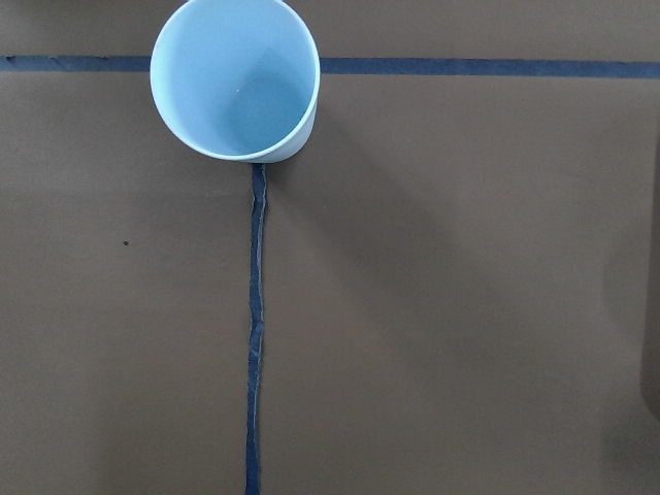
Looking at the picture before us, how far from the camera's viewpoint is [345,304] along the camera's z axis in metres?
0.299

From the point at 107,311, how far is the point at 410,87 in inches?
9.33

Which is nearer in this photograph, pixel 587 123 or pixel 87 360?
pixel 587 123

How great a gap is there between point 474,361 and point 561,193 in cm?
11.5

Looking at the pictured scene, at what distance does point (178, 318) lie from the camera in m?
0.304

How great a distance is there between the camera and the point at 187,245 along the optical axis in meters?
0.303

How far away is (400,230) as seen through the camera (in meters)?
0.295

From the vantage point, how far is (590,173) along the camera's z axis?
0.288m

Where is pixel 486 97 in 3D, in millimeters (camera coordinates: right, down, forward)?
(94, -92, 290)

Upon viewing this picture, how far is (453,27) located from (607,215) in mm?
147

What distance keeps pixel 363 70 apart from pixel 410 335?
166 millimetres

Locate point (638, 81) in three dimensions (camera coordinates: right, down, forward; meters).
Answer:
(0.184, -0.101, 0.285)

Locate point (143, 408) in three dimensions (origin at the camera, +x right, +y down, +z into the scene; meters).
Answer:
(-0.120, 0.102, 0.307)

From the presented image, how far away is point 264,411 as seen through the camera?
11.93 inches

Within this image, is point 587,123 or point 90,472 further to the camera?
point 90,472

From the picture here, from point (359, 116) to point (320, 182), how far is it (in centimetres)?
4.7

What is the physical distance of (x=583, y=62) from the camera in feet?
0.940

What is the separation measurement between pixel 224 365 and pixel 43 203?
155mm

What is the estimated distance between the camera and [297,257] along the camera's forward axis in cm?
29.9

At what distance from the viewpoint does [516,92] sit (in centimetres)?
28.9
